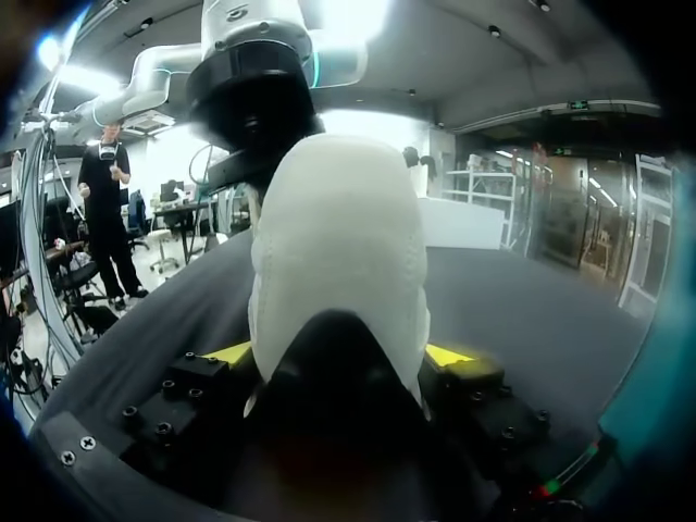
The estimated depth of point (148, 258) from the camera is 8 ft.
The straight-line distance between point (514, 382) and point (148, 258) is 13 ft.
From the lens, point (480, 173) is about 11 ft away.
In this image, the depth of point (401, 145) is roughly 14 ft.
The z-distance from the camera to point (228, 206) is 7 ft.
